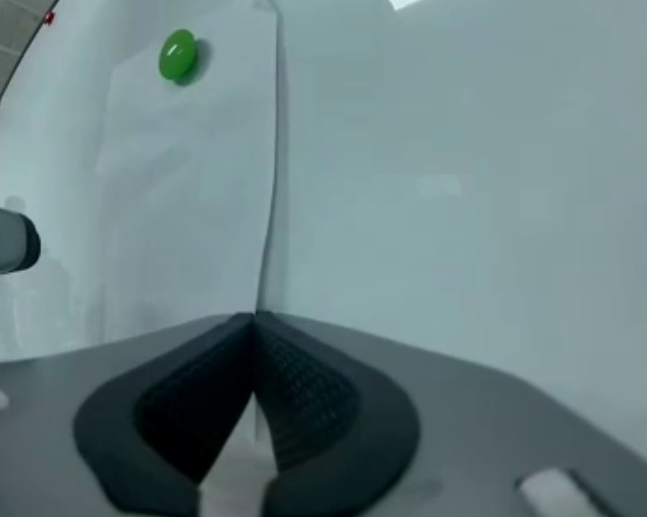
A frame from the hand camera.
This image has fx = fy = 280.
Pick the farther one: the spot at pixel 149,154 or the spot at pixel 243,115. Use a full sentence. Ranking the spot at pixel 149,154 and the spot at pixel 243,115 by depth, the farther comes out as the spot at pixel 149,154.
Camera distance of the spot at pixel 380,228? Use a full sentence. The distance between the camera and the spot at pixel 380,228 comes out to 9.5cm.
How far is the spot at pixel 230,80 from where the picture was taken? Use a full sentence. The camera sees the spot at pixel 230,80 at a depth of 10.5cm.
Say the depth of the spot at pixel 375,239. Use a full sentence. The distance from the camera to the spot at pixel 375,239 is 9.6cm.
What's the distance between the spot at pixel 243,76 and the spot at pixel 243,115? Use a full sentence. The distance from the spot at pixel 243,76 to the spot at pixel 243,115 is 2.0cm.
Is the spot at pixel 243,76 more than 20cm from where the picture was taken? No.
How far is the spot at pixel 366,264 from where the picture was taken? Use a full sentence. Relative to the camera, the spot at pixel 366,264 sits at a depth of 9.8cm.
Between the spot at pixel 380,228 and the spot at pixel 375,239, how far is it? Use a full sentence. From the spot at pixel 375,239 to the spot at pixel 380,228 it is 0.4cm.
